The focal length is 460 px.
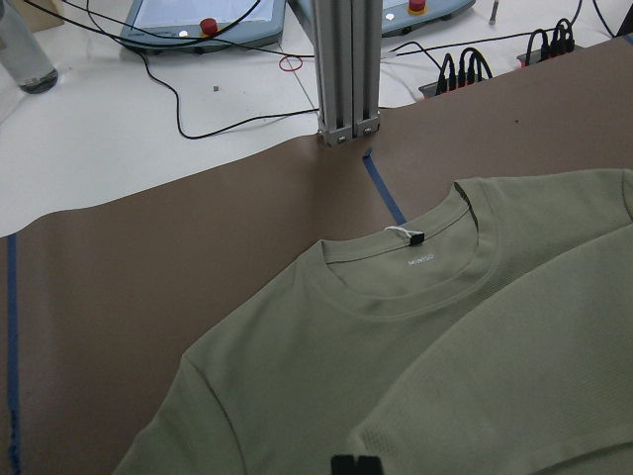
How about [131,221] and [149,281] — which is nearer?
[149,281]

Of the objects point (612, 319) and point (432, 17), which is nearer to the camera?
point (612, 319)

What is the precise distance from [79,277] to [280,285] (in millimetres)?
208

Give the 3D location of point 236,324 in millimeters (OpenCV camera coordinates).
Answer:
(-75, 82, 426)

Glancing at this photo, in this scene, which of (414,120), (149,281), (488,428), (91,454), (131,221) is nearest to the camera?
(488,428)

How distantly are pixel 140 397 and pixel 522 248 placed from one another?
1.244 ft

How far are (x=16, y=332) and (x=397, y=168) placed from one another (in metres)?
0.422

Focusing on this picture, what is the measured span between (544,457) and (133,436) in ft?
1.070

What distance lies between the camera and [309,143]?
539 millimetres

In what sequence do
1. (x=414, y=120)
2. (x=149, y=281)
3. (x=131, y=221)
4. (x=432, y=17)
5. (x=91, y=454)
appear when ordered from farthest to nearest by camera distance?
(x=432, y=17), (x=414, y=120), (x=131, y=221), (x=149, y=281), (x=91, y=454)

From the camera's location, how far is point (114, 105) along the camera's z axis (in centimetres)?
76.8

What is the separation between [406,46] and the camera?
79.2 centimetres

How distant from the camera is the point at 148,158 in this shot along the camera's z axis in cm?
69.5

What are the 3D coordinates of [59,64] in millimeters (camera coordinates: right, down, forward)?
(-474, -315, 838)

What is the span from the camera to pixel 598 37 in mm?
768

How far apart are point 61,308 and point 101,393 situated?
0.103 meters

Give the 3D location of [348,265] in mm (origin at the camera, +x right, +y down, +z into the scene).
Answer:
(31, 29, 452)

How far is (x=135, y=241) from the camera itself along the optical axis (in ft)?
1.592

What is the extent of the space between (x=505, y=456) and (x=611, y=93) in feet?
1.482

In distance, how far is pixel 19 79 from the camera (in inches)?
30.62

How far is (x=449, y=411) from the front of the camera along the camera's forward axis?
0.352 meters

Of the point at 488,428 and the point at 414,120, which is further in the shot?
the point at 414,120

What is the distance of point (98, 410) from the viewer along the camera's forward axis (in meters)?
0.394
